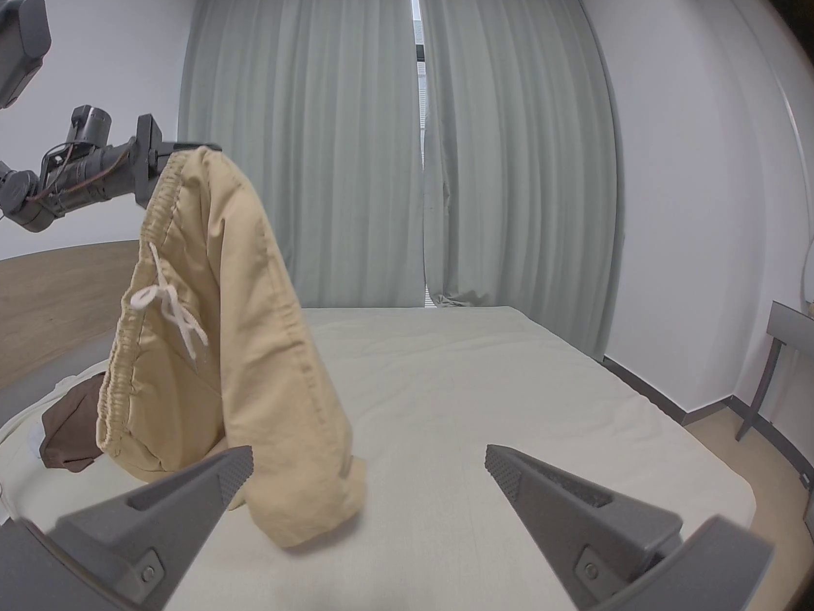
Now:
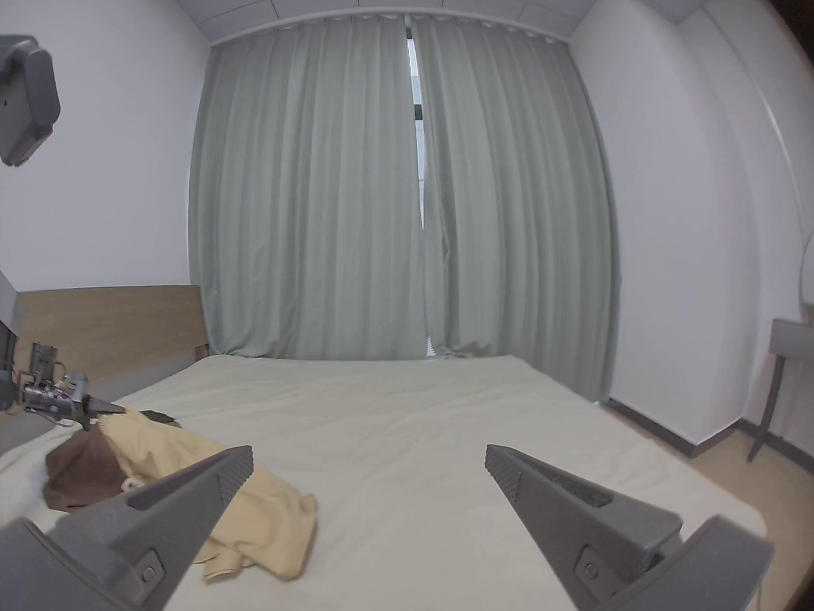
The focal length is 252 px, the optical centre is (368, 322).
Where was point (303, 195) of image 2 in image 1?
[297, 138]
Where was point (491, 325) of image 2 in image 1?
[490, 275]
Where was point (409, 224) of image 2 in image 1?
[409, 168]
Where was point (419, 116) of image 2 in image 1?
[421, 58]
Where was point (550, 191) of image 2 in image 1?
[557, 142]
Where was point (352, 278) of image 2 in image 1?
[349, 223]
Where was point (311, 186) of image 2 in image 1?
[306, 128]
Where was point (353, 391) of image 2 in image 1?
[350, 335]
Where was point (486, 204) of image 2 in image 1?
[489, 151]
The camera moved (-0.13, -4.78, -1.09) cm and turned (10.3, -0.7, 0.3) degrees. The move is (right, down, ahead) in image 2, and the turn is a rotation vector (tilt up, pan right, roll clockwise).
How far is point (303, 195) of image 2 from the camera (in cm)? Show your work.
In image 1: (297, 138)
Lens distortion: too large to triangulate
Depth by eye ≈ 138.8 cm
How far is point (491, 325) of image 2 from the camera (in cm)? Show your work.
In image 1: (490, 275)
Lens distortion: too large to triangulate
Depth by eye ≈ 139.9 cm
